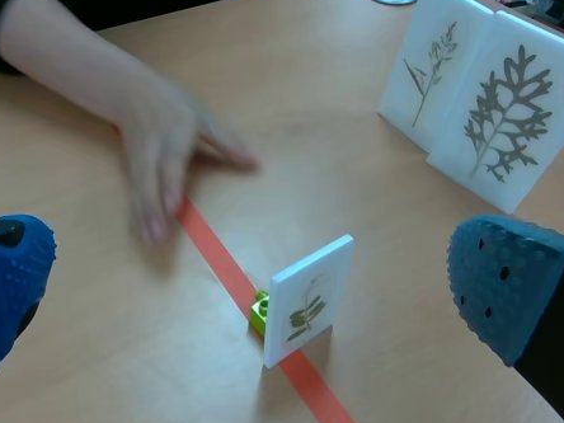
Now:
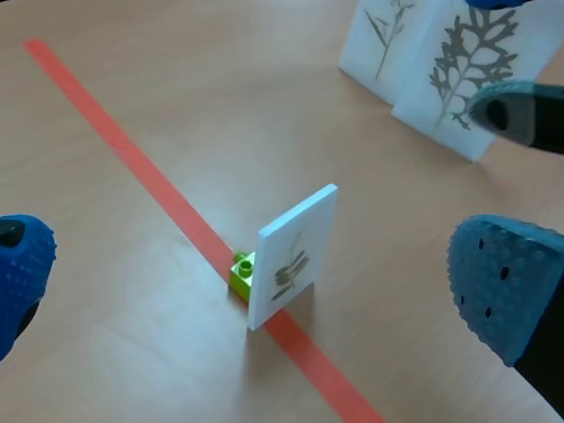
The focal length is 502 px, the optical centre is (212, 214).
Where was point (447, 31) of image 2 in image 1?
[482, 85]
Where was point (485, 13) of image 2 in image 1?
[520, 70]
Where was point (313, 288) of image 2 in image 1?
[330, 332]
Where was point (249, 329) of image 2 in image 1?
[265, 366]
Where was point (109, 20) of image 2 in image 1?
[161, 61]
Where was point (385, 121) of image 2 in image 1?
[419, 168]
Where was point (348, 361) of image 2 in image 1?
[359, 406]
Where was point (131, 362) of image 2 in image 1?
[151, 388]
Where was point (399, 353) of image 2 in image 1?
[411, 403]
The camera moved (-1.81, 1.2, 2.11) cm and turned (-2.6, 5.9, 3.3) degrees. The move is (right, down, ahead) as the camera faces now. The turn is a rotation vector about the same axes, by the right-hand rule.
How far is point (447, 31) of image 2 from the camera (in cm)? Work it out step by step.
Same point in image 1: (482, 85)
Lens distortion: small
With the camera's turn undone = (482, 85) rotated by (2.6, -5.9, -3.3) degrees = (414, 54)
Parallax in x = 414 - 447 = -33 px
Pixels from centre = 414 - 212 = 202 px
Depth = (focal length × move right - pixels from centre × move ahead) / parallax = (502 × (-1.81) - 202 × 2.11) / (-33) = (-908.62 - 426.22) / (-33) = -1334.84 / (-33) = 40.4 cm
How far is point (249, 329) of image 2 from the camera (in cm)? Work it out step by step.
Same point in image 1: (265, 366)
Lens distortion: small
With the camera's turn undone = (265, 366) rotated by (2.6, -5.9, -3.3) degrees = (221, 339)
Parallax in x = 221 - 249 = -28 px
Pixels from centre = 221 - 212 = 9 px
Depth = (focal length × move right - pixels from centre × move ahead) / parallax = (502 × (-1.81) - 9 × 2.11) / (-28) = (-908.62 - 18.99) / (-28) = -927.61 / (-28) = 33.1 cm
